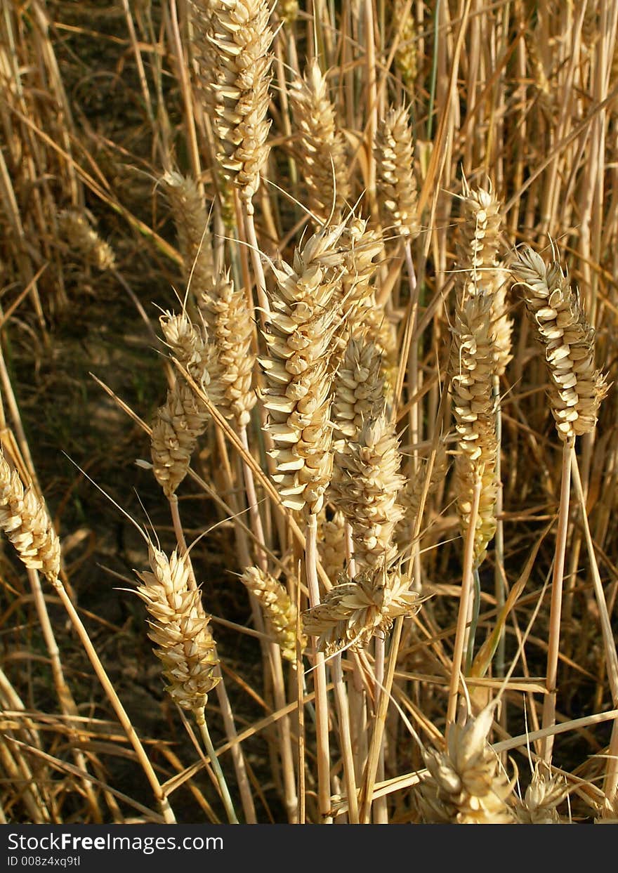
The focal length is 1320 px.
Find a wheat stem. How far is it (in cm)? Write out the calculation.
Pixel: (555, 602)
Edges: (547, 762), (568, 440)
Apparent size = sqrt((568 - 547)**2 + (762 - 440)**2) = 323 px
Actual size ~ 11.5 cm
Depth = focal length * actual size / apparent size = 1320 * 11.5 / 323 = 47.0 cm
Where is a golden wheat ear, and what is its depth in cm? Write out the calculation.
Pixel: (474, 417)
Edges: (471, 297), (477, 564)
Apparent size = sqrt((477 - 471)**2 + (564 - 297)**2) = 267 px
Actual size ~ 8.8 cm
Depth = focal length * actual size / apparent size = 1320 * 8.8 / 267 = 43.5 cm
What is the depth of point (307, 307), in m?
0.37
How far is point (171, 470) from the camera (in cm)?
47.2
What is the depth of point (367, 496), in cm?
39.3
